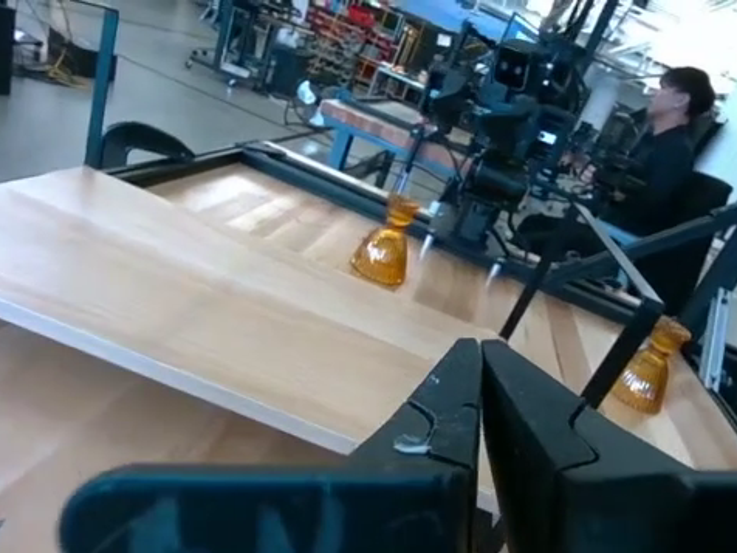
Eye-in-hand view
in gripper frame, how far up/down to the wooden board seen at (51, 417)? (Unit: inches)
Down: 3.9 inches.
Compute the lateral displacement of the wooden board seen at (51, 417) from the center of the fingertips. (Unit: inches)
Left: 8.3 inches.
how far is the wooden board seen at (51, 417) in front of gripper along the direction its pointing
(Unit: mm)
123 millimetres.
